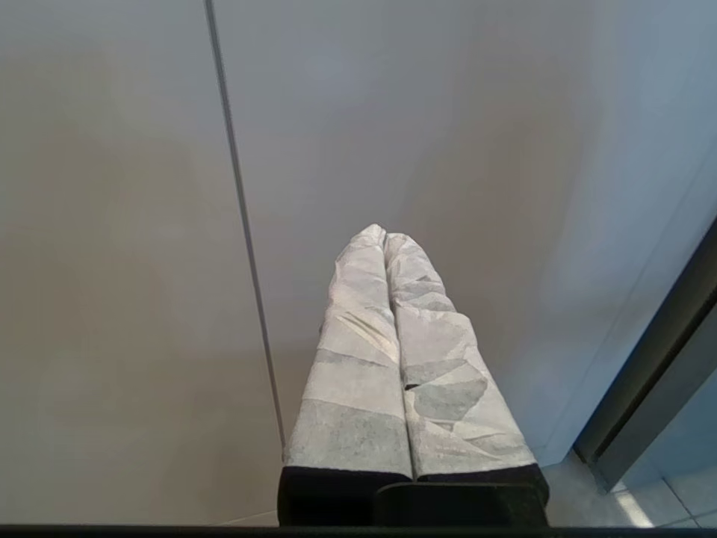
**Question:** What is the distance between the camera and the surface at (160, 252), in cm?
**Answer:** 39.7

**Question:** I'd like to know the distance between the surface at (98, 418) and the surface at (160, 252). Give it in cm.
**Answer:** 24.4

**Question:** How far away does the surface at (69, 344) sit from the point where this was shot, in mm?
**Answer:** 435

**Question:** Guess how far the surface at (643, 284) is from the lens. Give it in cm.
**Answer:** 61.3

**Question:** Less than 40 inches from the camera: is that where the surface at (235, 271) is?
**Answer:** yes

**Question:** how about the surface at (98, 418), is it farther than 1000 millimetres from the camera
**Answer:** no

